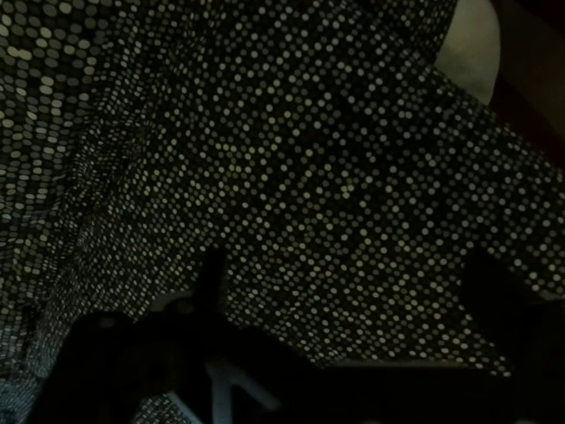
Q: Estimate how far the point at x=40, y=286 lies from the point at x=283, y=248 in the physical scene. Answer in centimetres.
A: ~38 cm
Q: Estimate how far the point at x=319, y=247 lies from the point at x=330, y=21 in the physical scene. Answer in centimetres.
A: ~16 cm
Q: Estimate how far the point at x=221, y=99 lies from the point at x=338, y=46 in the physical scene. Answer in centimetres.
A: ~9 cm
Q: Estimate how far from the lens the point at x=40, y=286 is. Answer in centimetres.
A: ~54 cm
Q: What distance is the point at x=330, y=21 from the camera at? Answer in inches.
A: ~12 in
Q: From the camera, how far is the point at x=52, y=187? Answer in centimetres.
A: ~43 cm
